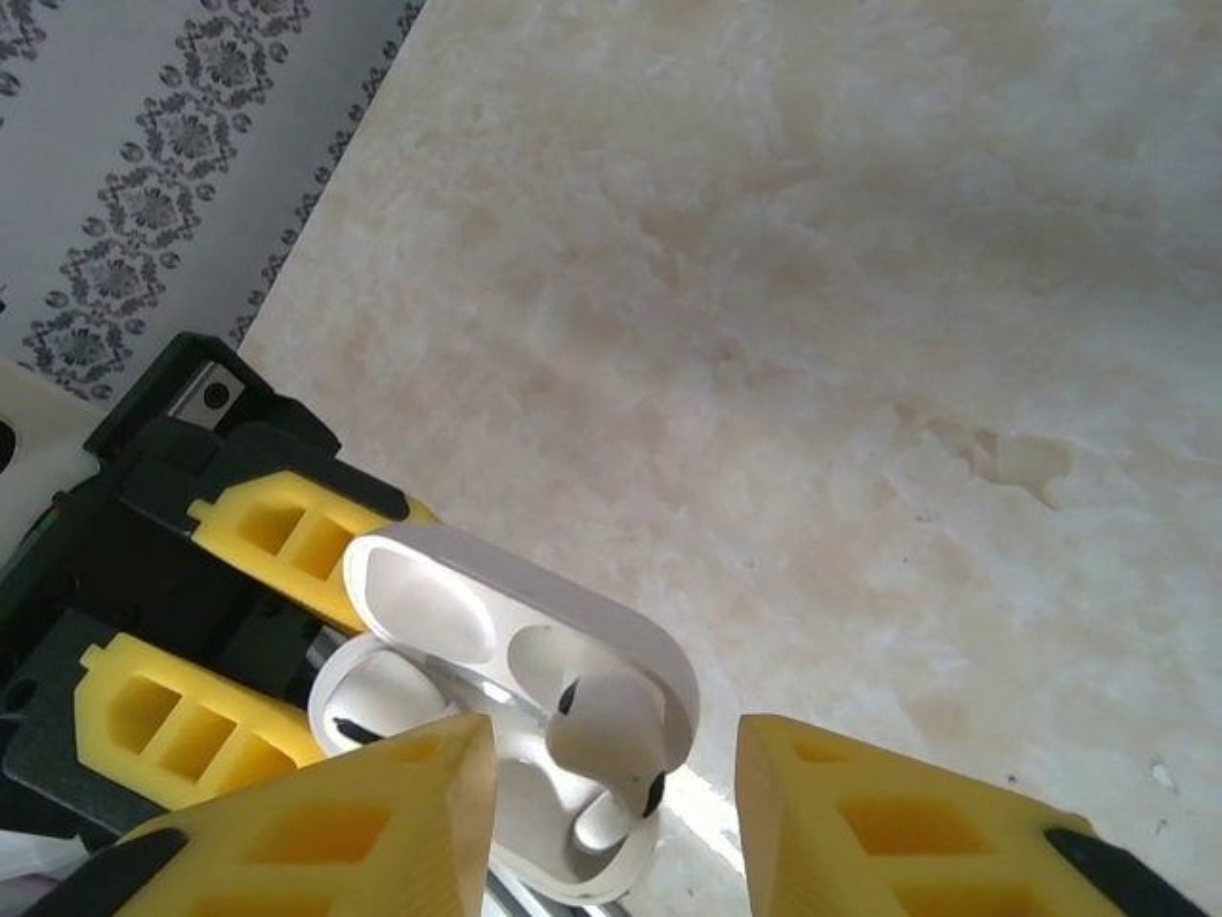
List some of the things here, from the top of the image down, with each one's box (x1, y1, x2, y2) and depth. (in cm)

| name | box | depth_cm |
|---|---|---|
| white wireless earbud | [309, 638, 456, 755] | 11.4 |
| white wireless earbud | [544, 669, 666, 852] | 9.9 |

